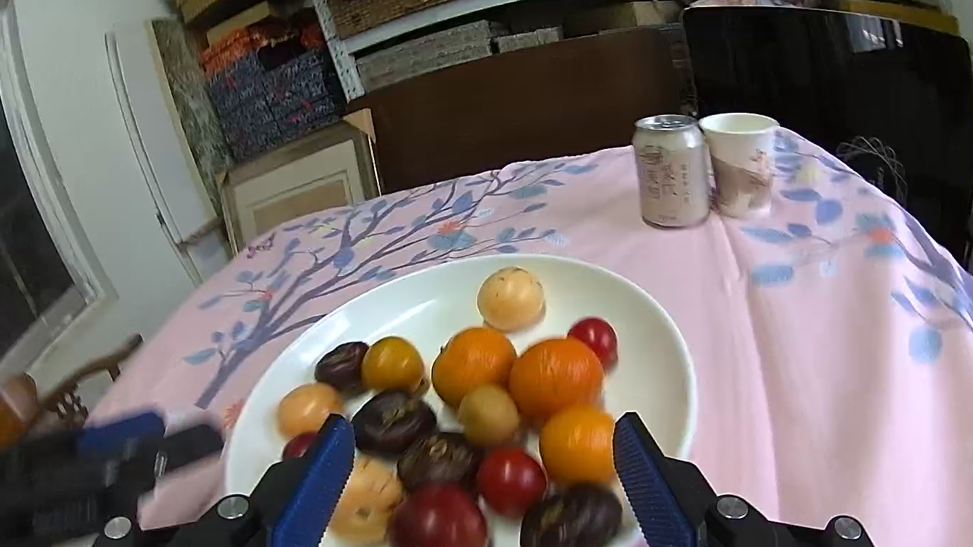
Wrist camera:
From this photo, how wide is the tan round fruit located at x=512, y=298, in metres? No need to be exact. 0.04 m
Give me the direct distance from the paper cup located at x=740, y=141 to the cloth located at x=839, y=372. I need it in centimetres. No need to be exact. 21 cm
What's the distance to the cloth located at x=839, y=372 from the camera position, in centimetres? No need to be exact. 18 cm
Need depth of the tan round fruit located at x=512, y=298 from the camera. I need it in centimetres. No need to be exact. 28 cm
